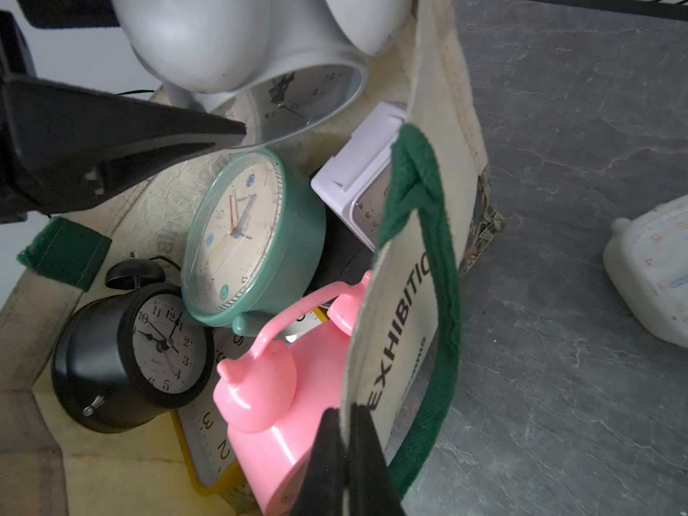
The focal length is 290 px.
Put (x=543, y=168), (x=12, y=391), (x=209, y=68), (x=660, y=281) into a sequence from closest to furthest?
(x=209, y=68), (x=12, y=391), (x=660, y=281), (x=543, y=168)

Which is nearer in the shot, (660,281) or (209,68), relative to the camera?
(209,68)

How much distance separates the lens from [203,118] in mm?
117

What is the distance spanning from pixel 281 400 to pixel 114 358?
124 millimetres

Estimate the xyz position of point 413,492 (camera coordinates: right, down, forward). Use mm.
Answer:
(59, 187, 248)

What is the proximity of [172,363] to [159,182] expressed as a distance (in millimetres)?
125

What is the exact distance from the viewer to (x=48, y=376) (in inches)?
7.20

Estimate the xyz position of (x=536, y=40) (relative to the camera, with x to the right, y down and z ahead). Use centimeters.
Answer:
(22.7, -23.9, 33.8)

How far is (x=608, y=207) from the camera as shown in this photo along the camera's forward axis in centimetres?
25.4

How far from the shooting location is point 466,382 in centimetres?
25.7

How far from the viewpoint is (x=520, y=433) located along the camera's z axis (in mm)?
230

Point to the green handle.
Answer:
(448, 297)

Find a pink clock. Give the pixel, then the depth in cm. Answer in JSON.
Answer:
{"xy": [280, 402], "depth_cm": 12.0}

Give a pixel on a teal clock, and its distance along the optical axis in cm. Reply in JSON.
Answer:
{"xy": [247, 232], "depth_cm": 19.6}

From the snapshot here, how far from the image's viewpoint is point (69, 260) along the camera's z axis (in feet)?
0.620

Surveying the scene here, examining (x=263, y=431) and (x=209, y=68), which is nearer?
(x=209, y=68)

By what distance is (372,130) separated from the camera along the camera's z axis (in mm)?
146

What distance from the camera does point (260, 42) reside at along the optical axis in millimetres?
95

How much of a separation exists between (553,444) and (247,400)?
236mm

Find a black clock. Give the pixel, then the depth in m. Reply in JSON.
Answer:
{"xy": [131, 353], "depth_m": 0.179}

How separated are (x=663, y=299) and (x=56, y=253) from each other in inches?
15.70
